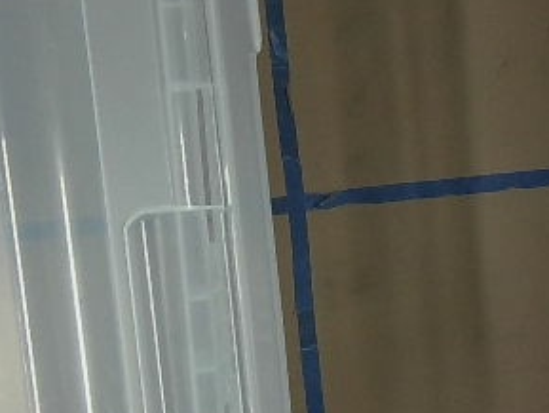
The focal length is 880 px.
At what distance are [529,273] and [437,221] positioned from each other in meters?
0.060

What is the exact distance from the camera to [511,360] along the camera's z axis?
1.667ft

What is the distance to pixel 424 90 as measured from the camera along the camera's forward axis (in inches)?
19.12

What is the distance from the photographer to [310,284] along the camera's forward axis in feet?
1.645

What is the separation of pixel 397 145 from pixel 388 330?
105 mm

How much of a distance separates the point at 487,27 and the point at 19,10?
0.248 metres

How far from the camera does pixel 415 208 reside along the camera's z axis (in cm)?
49.5

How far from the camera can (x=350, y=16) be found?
1.574ft

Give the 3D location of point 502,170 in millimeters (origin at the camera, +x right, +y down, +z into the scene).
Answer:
(128, -20, 492)

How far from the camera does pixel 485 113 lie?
1.599 ft

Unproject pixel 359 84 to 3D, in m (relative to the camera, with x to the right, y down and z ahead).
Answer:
(0.047, -0.067, 0.485)

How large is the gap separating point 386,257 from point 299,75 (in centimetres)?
11.4

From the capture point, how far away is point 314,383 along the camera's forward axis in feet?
1.674

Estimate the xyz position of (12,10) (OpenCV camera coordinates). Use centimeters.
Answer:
(-13.0, -9.8, 43.8)

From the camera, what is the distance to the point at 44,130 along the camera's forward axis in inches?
17.63

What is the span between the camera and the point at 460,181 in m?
0.493
